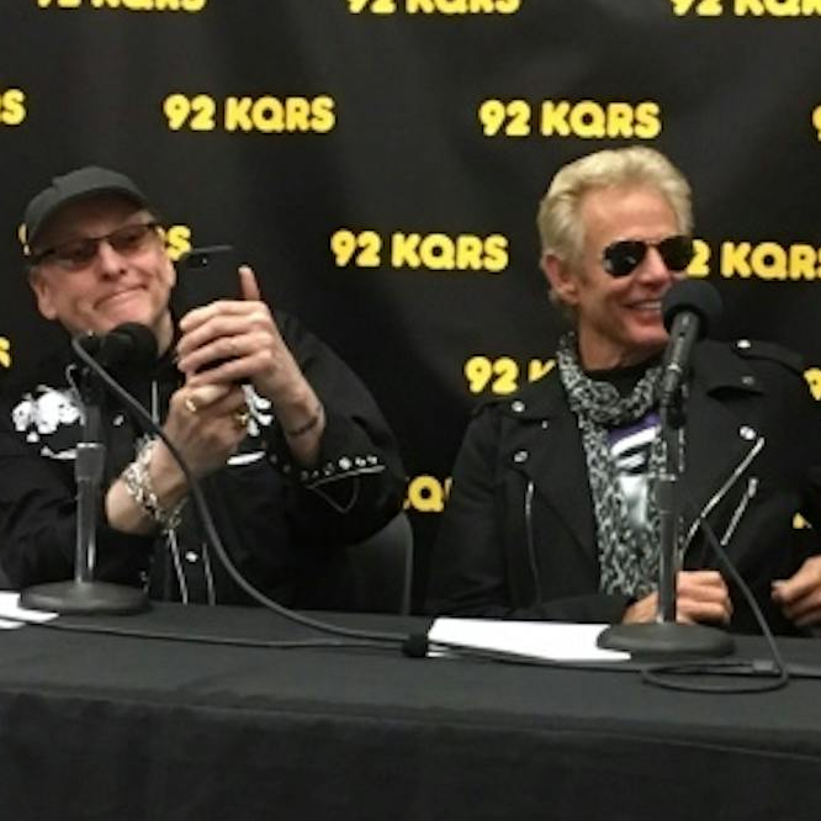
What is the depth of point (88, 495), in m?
2.100
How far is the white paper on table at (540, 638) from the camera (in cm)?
197.6
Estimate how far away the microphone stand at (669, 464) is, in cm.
189.0
